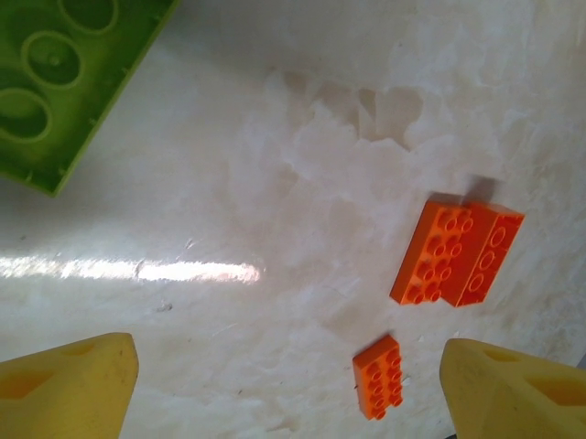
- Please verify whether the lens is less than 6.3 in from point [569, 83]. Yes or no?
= No
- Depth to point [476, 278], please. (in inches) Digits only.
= 9.0
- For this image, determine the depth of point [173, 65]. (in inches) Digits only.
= 4.4
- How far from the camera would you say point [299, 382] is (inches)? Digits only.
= 8.4
